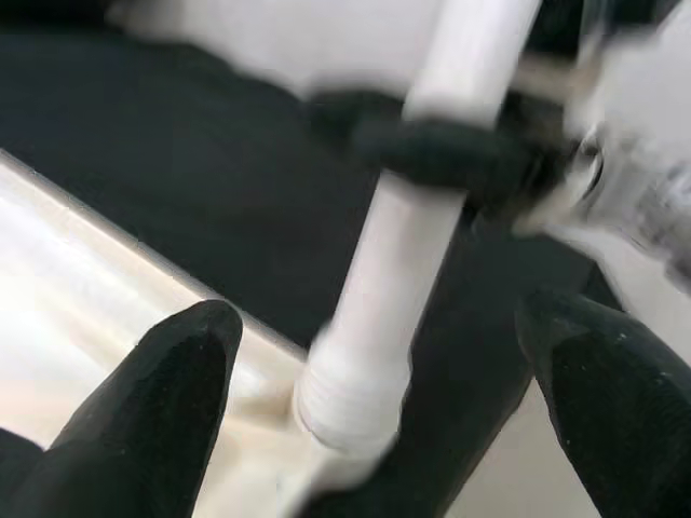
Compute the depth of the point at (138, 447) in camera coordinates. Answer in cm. The camera is 6.0 cm from the point at (138, 447).
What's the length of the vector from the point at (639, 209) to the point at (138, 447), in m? I get 0.269 m.
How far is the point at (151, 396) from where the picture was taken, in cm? About 6.5 cm.
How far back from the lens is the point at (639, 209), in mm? Roughly 243 mm.
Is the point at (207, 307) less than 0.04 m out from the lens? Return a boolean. False
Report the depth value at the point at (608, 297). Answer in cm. Looks like 49.8 cm.
